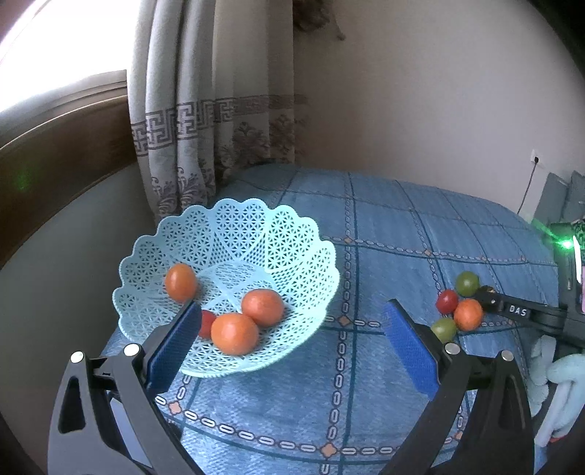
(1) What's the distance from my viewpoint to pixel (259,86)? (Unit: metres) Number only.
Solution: 0.470
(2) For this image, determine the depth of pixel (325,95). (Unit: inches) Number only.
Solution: 36.4
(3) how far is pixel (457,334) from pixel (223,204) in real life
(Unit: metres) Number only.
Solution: 0.326
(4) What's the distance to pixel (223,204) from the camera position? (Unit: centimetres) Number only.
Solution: 27.6
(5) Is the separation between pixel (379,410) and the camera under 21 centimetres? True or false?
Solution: True
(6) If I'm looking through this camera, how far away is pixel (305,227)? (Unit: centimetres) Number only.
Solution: 24.4
